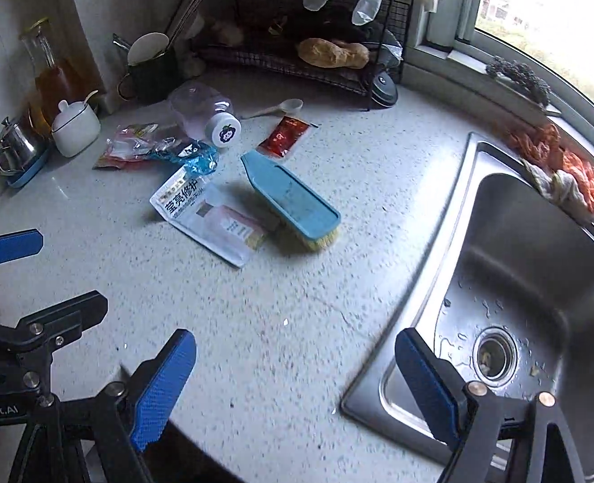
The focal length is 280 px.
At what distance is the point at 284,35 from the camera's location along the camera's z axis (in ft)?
1.204

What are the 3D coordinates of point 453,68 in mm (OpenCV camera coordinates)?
(266, -300, 349)

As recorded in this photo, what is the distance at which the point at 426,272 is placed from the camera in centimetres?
21.1

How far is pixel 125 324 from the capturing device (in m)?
0.187

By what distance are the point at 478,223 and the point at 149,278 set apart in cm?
47.3

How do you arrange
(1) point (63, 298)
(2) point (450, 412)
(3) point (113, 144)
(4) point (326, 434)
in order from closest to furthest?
(2) point (450, 412), (4) point (326, 434), (1) point (63, 298), (3) point (113, 144)

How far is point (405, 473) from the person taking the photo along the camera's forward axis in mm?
124

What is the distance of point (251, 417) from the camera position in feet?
0.501

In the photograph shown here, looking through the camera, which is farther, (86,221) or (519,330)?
(519,330)

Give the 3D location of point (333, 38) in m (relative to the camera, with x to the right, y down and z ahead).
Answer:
(0.054, -0.298, 0.322)

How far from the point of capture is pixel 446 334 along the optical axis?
1.145 ft

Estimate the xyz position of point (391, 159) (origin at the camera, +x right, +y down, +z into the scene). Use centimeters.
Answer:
(10.6, -9.4, 29.2)

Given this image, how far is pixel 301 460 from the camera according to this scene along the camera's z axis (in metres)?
0.136

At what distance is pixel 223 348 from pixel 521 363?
0.471m

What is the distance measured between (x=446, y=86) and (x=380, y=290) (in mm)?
411

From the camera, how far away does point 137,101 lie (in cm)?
41.9

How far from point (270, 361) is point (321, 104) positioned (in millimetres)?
340

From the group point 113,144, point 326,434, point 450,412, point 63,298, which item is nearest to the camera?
point 450,412

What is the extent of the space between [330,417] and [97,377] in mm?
186

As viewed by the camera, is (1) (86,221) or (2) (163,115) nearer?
(1) (86,221)

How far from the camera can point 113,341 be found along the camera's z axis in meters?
0.179

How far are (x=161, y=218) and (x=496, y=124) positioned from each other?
1.721 feet
